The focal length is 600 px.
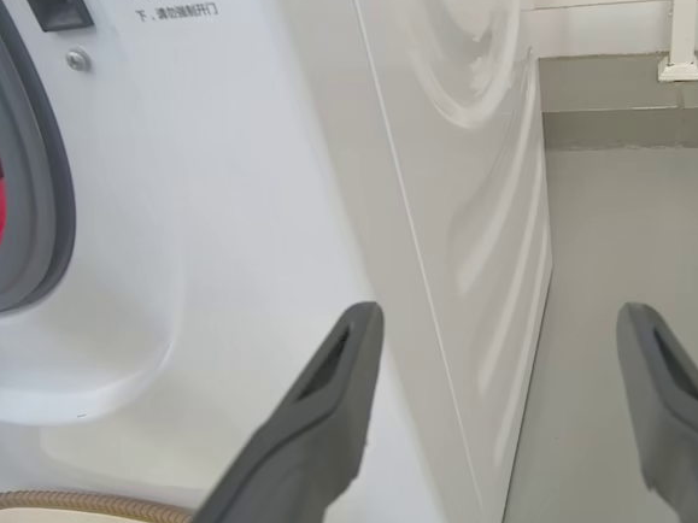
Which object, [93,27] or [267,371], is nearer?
[93,27]

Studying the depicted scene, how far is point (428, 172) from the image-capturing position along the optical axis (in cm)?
30.2

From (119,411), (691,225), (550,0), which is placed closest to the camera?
(119,411)

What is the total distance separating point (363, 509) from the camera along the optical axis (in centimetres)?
37.1

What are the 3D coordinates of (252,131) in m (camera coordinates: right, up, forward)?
(-0.033, 0.045, 0.218)

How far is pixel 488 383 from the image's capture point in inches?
17.13

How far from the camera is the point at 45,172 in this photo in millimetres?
303

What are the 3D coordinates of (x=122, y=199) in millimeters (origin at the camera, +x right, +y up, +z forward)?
(-101, 28, 298)

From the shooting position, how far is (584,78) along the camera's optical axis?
108.8cm

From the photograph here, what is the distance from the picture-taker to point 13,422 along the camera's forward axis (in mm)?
460

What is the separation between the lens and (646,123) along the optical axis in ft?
3.12

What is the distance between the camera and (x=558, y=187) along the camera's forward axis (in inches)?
37.13

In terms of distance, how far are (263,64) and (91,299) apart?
0.22 metres

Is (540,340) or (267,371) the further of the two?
(540,340)

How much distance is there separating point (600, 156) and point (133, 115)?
90.2 centimetres

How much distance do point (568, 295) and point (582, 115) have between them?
1.380 feet

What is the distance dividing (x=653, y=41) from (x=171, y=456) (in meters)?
1.13

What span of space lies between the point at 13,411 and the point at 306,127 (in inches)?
14.22

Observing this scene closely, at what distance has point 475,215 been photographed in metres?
0.39

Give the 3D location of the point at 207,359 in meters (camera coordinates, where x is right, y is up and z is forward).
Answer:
(-0.070, -0.050, 0.322)

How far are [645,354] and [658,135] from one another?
101.7 cm

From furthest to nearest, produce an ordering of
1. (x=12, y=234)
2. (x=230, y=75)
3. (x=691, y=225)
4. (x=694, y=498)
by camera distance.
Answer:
(x=691, y=225), (x=12, y=234), (x=230, y=75), (x=694, y=498)

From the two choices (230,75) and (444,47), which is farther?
(444,47)
